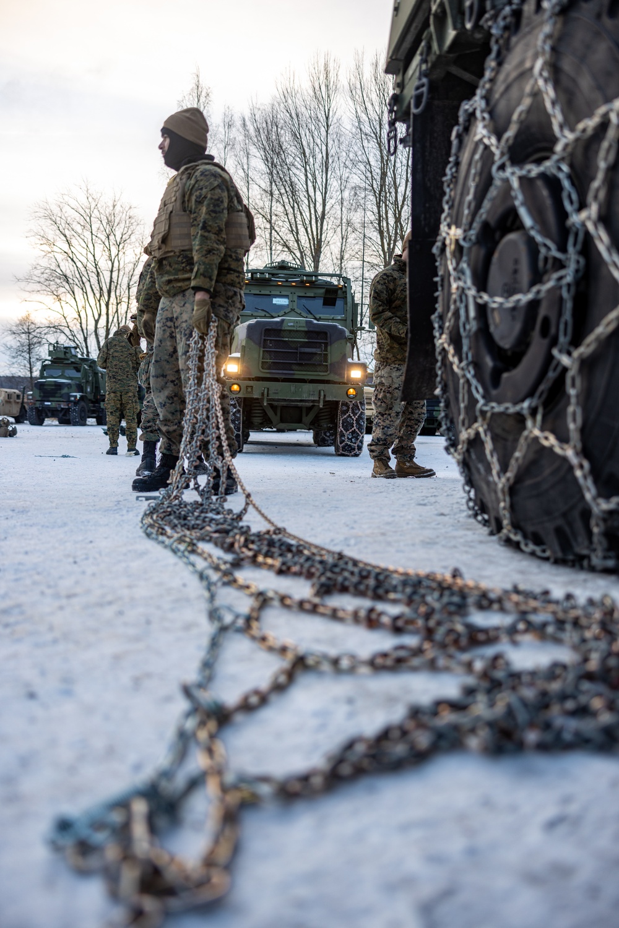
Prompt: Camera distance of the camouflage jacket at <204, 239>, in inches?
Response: It's 188.2 in away.

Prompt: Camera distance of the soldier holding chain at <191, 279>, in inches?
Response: It's 192.6 in away.

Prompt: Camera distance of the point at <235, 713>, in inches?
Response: It's 95.1 in away.

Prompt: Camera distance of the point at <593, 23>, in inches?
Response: It's 111.2 in away.

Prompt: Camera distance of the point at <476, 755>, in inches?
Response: It's 90.9 in away.

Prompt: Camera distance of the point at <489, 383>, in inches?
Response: It's 125.3 in away.

